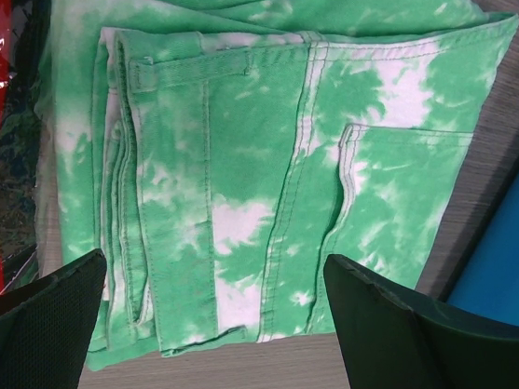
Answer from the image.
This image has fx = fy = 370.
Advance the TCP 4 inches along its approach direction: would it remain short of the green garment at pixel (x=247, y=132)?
no

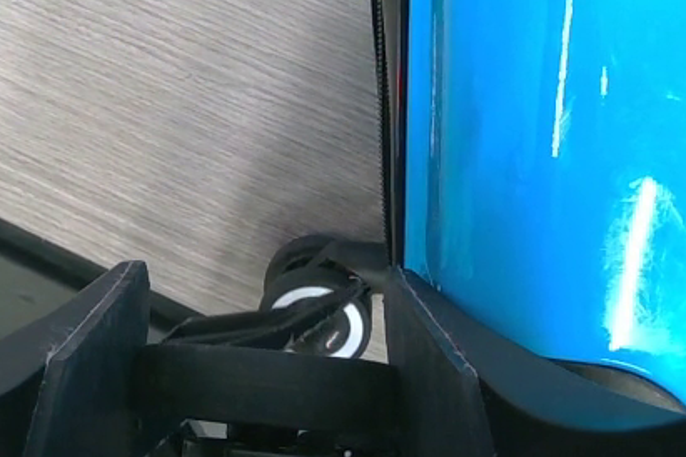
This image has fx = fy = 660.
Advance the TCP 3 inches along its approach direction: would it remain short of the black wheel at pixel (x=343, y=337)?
no

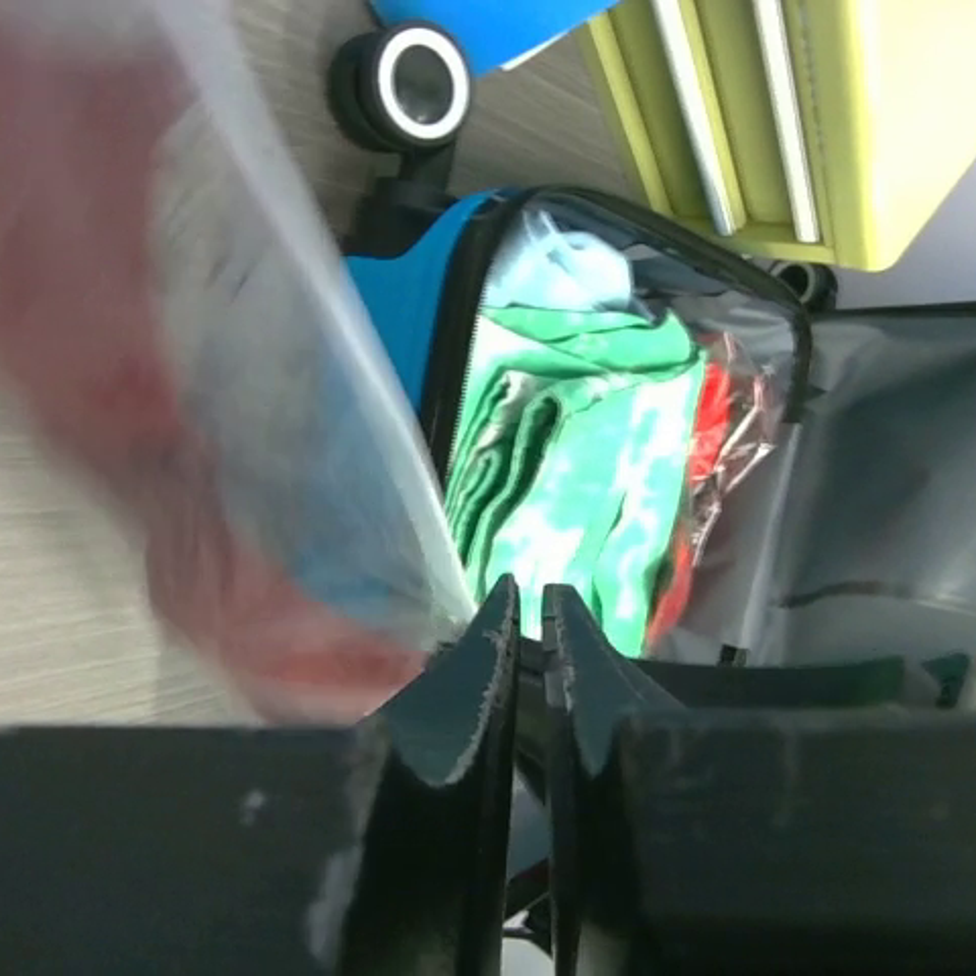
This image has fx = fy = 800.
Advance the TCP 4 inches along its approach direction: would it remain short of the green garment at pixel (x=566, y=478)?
yes

